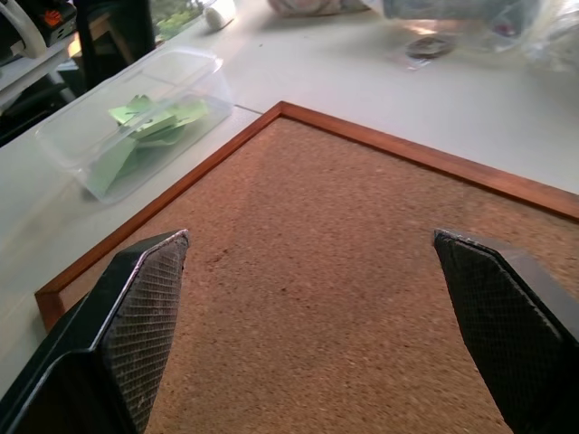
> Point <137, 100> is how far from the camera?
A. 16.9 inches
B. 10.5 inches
A
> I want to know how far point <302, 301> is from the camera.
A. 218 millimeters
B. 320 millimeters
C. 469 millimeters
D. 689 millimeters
A
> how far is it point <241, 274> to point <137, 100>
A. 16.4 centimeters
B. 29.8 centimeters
B
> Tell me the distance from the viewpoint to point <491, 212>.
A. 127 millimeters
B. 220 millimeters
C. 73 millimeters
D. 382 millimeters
B
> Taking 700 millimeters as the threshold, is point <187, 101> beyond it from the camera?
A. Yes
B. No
B
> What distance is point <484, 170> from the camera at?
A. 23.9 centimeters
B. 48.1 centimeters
A
